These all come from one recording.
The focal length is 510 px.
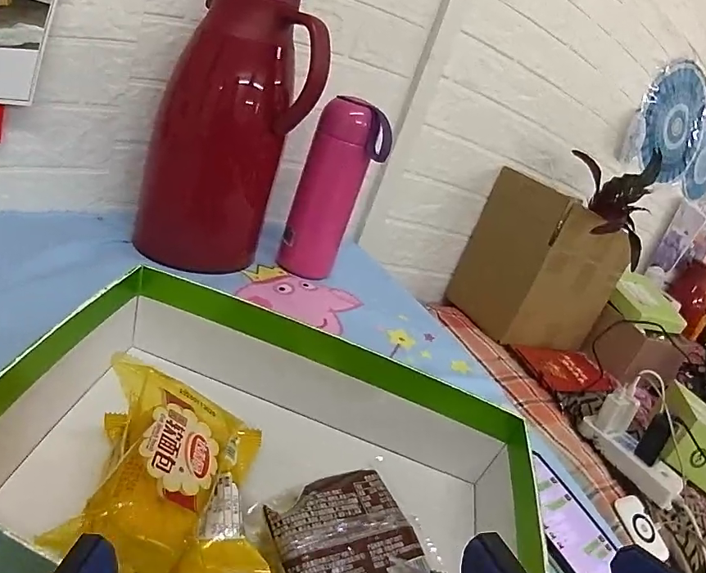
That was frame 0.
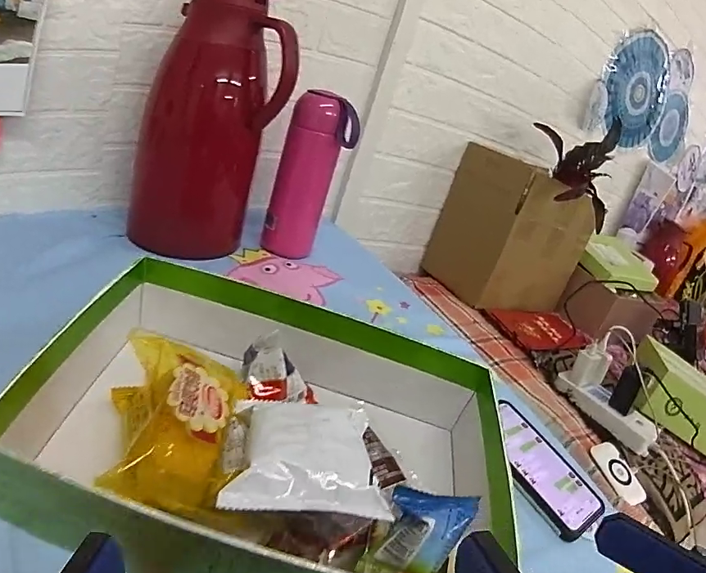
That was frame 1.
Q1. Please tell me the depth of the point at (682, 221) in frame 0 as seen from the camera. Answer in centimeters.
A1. Looks like 113.7 centimetres.

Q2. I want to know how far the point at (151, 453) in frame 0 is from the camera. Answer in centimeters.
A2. Estimated at 16.6 centimetres.

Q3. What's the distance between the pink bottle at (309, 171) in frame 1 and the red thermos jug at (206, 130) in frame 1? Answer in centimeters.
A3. 12.4 centimetres

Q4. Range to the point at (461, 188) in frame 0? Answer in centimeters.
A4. It's 77.8 centimetres away.

